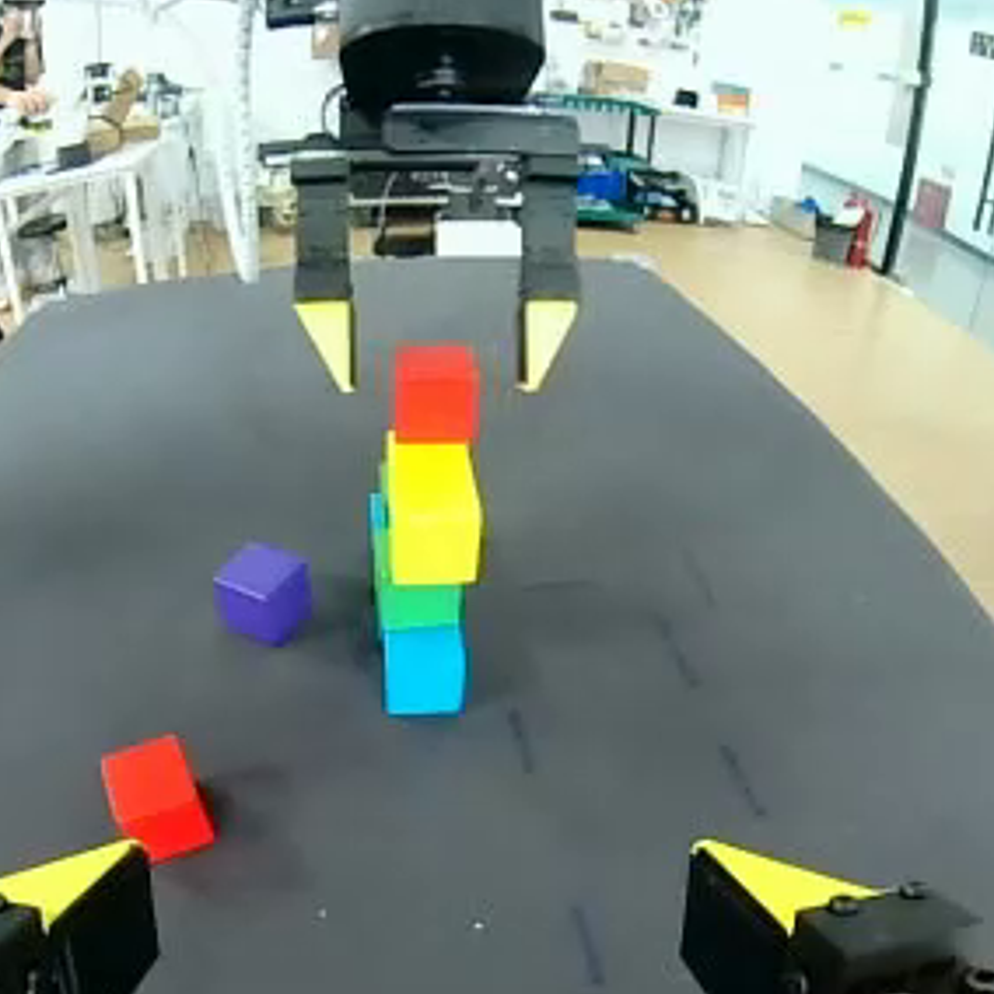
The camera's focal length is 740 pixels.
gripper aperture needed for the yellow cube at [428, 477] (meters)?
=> Somewhere near 0.031 m.
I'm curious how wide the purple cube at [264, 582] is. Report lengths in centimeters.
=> Close to 4.2 cm.
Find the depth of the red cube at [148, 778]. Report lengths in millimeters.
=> That's 235 mm.
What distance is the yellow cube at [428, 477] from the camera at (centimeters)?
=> 26.6 cm or so.
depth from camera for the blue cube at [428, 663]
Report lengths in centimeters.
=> It's about 28.7 cm away.
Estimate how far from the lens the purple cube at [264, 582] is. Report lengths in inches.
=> About 12.3 in from the camera.
